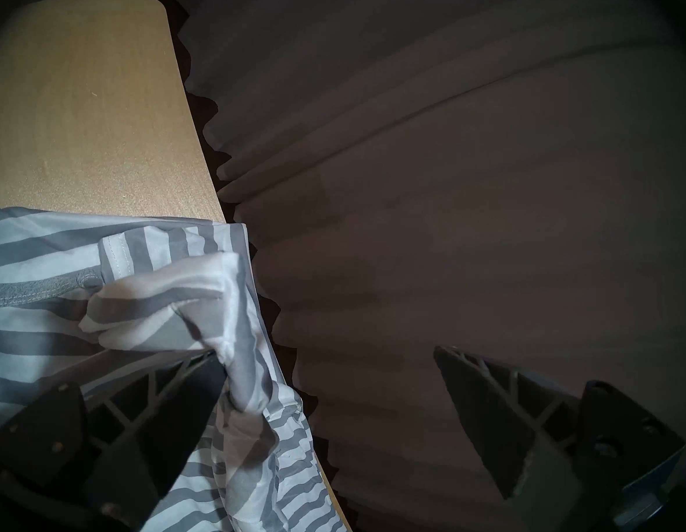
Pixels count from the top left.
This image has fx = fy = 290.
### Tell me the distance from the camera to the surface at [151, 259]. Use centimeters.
Roughly 19.8 centimeters.

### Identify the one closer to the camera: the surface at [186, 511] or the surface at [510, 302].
The surface at [186, 511].

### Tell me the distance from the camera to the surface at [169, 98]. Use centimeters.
Roughly 23.6 centimeters.

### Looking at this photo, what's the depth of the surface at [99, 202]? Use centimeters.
Roughly 18.6 centimeters.

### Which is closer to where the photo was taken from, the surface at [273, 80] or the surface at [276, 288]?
The surface at [273, 80].

